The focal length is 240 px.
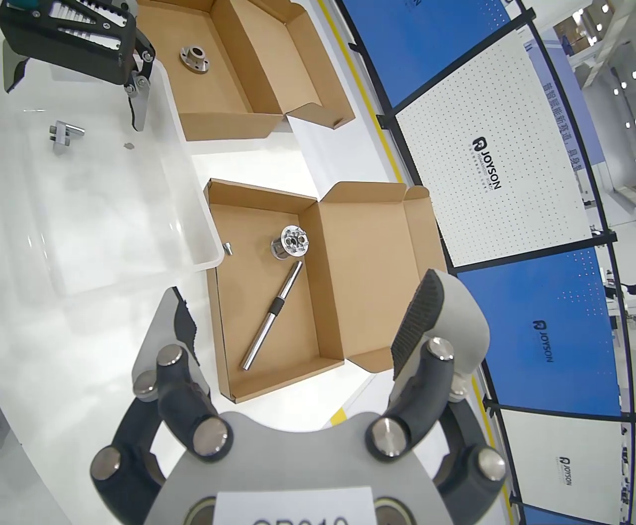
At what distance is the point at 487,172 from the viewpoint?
164.9cm

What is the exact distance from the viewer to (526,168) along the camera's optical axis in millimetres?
1489

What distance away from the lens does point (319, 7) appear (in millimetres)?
1755

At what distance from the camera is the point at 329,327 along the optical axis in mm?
461

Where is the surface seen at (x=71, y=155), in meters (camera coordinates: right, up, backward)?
(-0.324, 0.148, -0.299)

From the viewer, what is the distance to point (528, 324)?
1.769 m

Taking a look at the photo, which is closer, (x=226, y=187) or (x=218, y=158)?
(x=226, y=187)

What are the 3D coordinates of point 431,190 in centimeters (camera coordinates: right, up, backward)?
(96.8, 59.8, -194.0)

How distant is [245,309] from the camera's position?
410 millimetres

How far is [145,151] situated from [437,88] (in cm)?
207.8

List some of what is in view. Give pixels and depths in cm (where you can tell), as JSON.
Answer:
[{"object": "metal rod", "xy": [272, 316], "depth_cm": 42.5}, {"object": "round hub", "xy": [290, 242], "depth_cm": 42.4}, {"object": "small bolt", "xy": [227, 247]}]

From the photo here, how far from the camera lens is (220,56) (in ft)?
1.552

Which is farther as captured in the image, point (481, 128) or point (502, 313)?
point (502, 313)

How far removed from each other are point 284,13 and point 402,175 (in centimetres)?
159.2

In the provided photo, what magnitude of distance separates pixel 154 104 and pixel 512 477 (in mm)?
3476

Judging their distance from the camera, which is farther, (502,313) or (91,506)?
(502,313)

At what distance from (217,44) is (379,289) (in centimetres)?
61.6

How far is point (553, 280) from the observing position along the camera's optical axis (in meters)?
1.586
